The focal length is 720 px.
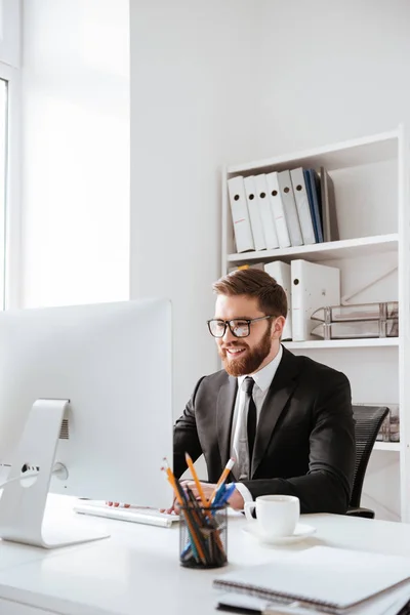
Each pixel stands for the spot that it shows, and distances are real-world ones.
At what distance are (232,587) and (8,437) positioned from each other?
672 millimetres

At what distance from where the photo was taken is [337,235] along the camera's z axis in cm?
293

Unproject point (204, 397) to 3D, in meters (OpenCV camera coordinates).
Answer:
(0.00, 0.27, 2.20)

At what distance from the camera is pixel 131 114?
8.79 feet

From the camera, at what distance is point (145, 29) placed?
2750mm

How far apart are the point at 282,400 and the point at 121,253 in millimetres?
970

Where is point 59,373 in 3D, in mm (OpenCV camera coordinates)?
(-288, 131, 1437)

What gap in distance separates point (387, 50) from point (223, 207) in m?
0.93

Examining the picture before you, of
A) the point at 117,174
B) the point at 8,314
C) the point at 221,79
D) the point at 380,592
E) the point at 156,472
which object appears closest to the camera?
the point at 380,592

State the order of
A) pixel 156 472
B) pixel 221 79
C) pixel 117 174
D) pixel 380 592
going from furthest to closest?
pixel 221 79 > pixel 117 174 > pixel 156 472 > pixel 380 592

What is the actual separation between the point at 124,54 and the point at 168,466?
187 centimetres

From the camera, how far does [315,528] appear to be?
144 cm

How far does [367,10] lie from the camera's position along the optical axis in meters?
3.07

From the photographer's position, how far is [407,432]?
256 cm

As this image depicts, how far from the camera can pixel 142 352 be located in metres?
1.33

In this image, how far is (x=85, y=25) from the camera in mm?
2785

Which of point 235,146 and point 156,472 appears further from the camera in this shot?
point 235,146

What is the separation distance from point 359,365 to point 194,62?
1.43 meters

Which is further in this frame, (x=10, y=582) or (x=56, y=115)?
(x=56, y=115)

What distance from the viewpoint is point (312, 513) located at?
1.64m

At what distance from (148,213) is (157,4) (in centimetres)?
83

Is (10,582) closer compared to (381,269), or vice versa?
(10,582)

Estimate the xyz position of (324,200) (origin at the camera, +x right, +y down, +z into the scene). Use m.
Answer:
(0.48, -0.43, 2.90)
